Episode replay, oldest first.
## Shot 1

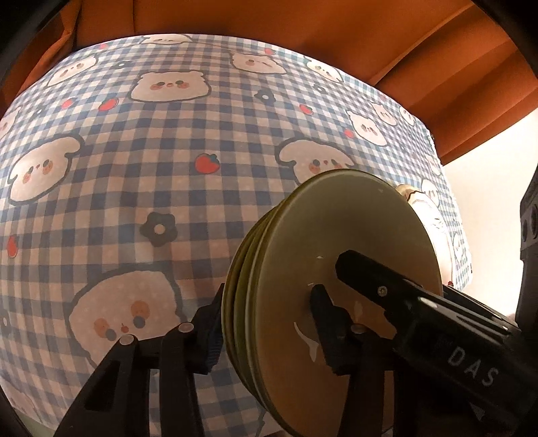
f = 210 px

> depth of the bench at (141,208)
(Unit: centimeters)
Around 13.6 centimeters
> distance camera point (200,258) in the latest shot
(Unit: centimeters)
Around 14.6 centimeters
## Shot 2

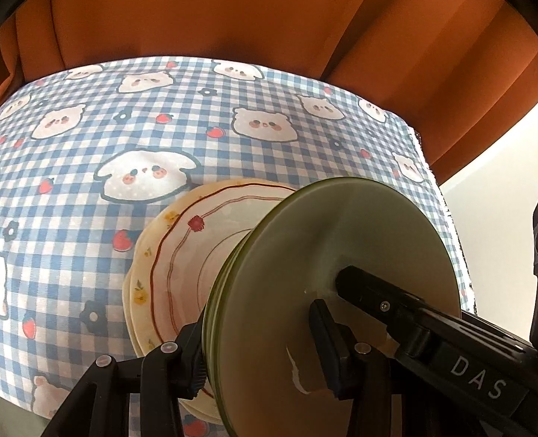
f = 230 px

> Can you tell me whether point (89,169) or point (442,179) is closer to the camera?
Point (89,169)
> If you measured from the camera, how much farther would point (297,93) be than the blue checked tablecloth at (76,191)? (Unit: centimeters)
Around 22.9 centimeters
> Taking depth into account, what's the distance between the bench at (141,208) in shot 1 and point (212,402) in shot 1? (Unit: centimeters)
Around 15.9 centimeters
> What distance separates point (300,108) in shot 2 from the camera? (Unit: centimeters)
Around 38.2 centimeters
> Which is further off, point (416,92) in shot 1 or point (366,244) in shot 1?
Point (416,92) in shot 1
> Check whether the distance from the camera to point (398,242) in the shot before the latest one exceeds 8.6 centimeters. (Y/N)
Y
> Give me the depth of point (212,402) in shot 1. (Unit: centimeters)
Around 11.4 centimeters
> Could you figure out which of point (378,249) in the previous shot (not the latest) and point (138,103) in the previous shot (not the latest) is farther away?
Point (138,103) in the previous shot (not the latest)
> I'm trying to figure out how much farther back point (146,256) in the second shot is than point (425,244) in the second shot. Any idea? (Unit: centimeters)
Around 4.5 centimeters
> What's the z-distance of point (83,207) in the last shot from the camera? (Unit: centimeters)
Around 17.8 centimeters
